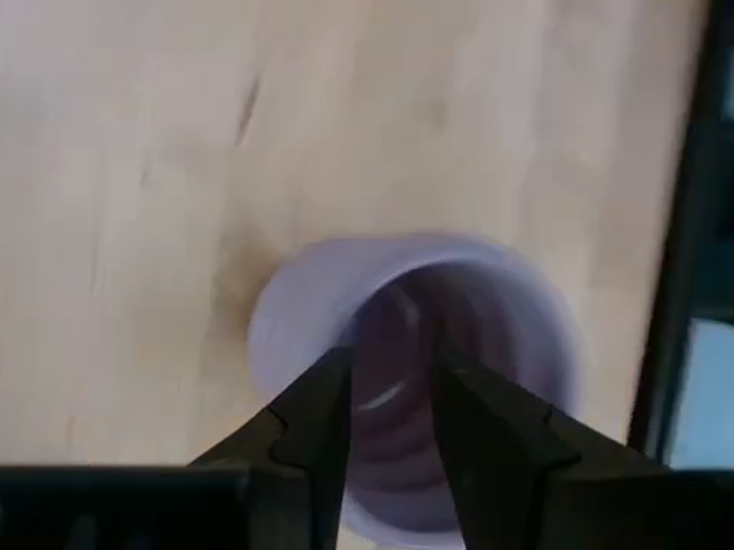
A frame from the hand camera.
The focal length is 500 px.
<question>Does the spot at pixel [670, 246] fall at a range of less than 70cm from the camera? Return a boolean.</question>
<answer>True</answer>
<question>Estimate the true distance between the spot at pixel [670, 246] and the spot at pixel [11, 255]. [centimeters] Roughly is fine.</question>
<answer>35cm</answer>
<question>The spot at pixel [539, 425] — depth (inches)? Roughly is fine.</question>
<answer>3in</answer>
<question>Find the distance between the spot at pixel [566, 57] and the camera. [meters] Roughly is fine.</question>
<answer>0.28m</answer>
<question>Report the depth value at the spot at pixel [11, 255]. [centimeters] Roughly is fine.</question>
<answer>19cm</answer>
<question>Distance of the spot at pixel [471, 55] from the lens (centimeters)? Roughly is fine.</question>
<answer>26cm</answer>
